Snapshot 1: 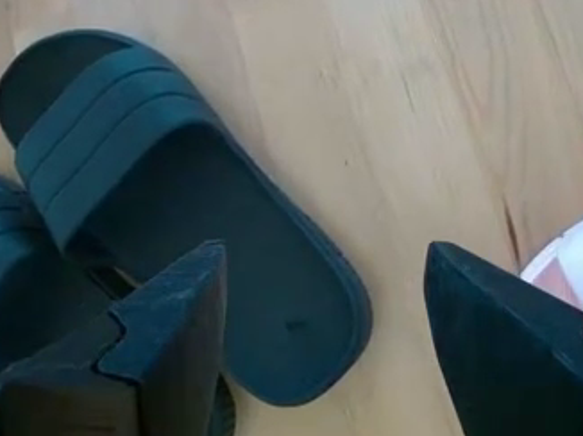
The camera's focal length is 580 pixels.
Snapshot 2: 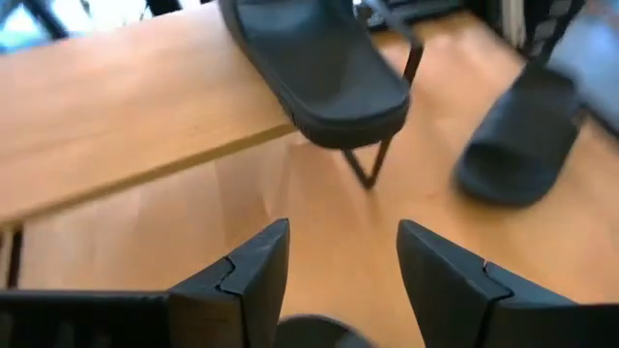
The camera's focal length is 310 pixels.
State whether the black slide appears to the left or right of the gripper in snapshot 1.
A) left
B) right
A
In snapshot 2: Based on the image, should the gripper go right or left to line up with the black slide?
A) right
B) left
A
